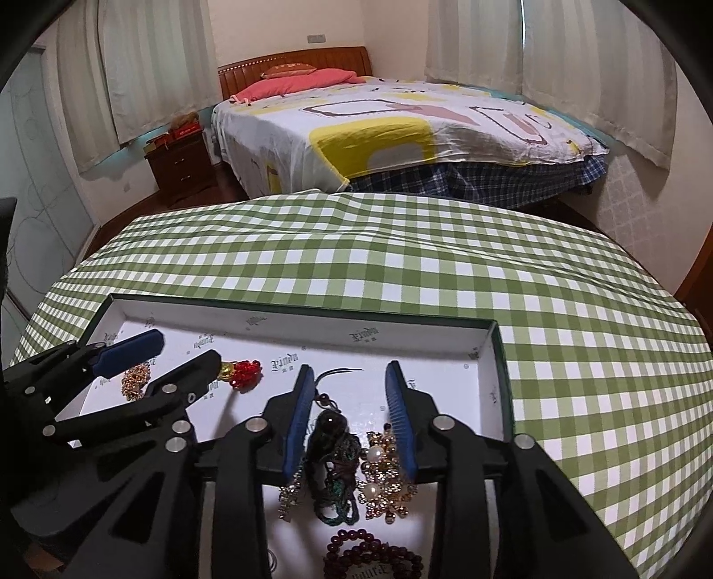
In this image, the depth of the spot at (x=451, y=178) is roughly 45 centimeters.
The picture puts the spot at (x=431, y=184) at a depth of 44 centimeters.
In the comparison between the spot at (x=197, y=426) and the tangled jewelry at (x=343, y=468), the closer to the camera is the tangled jewelry at (x=343, y=468).
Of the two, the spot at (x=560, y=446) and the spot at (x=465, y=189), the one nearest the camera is the spot at (x=560, y=446).
